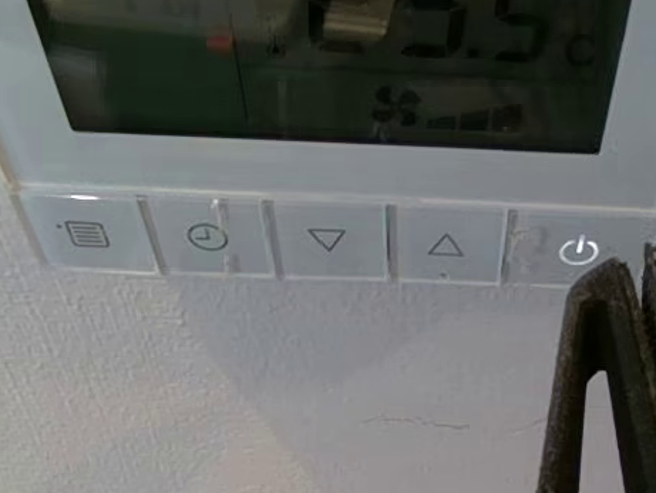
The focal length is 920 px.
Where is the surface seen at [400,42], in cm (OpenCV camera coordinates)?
(0.8, -2.1, 10.0)

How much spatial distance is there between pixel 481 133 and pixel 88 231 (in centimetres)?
5.3

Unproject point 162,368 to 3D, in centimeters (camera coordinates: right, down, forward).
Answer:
(-2.9, 2.3, 17.5)

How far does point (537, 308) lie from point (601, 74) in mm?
65

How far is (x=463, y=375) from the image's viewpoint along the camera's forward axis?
0.562ft

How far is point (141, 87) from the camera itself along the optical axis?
0.354ft

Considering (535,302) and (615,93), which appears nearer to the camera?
(615,93)

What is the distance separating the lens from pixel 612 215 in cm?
11.4

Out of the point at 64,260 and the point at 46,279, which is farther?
the point at 46,279

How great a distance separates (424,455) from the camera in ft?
0.63

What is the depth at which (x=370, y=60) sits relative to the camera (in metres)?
0.10

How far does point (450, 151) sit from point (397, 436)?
9.3 cm

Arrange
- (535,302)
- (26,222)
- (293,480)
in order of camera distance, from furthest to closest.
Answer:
(293,480)
(535,302)
(26,222)

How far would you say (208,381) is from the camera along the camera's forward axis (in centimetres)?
17.7

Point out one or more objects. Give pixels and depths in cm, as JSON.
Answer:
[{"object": "power button", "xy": [579, 251], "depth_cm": 11.9}]

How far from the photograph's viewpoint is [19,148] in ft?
0.38

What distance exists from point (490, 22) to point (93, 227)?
59 mm

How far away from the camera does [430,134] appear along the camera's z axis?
108 millimetres
